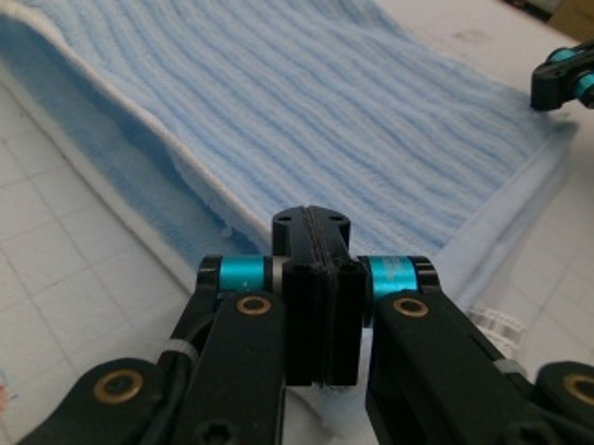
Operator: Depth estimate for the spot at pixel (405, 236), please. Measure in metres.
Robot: The spot at pixel (405, 236) sits about 0.185 metres away.
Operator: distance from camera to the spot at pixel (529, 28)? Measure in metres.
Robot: Its depth is about 0.454 metres.
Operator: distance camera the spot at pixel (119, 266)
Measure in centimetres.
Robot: Close to 13.5 centimetres.
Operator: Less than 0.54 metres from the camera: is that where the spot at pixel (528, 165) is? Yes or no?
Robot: yes
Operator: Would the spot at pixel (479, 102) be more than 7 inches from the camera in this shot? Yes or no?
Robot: yes
